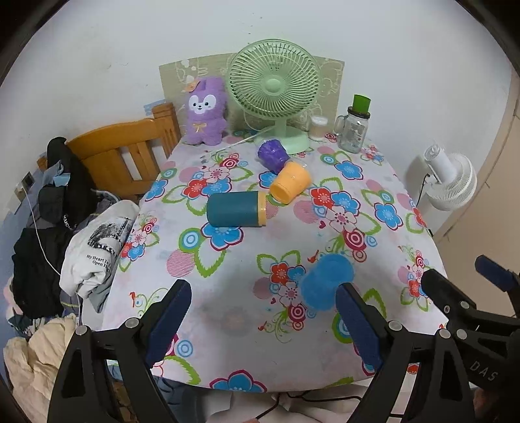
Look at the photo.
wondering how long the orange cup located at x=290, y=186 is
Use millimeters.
Approximately 92 millimeters.

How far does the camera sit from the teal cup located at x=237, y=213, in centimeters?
Approximately 35.6 centimeters.

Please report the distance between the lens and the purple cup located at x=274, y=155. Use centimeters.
Approximately 45.9 centimeters.

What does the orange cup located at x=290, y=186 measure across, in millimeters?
Approximately 62 millimeters.

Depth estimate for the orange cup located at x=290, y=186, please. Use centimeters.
Approximately 39.3 centimeters.

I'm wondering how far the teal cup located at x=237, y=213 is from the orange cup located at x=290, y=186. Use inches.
Approximately 4.8 inches.

